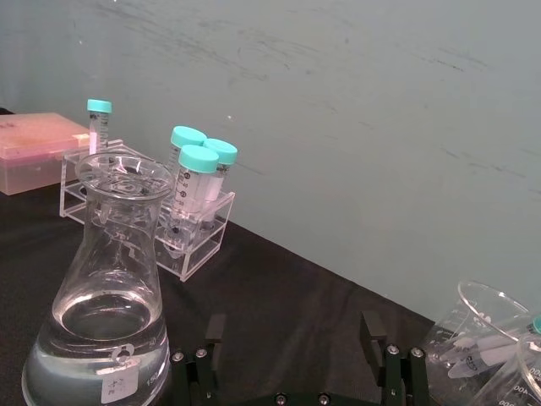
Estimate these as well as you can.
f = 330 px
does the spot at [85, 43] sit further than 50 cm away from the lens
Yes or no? Yes
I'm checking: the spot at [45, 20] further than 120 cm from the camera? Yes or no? No
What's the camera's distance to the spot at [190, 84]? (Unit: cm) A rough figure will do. 71
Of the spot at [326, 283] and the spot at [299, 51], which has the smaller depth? spot at [326, 283]
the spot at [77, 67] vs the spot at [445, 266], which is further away spot at [77, 67]
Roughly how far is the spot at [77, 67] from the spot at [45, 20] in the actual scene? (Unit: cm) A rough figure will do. 13
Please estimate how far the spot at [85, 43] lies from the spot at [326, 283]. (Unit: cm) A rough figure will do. 77
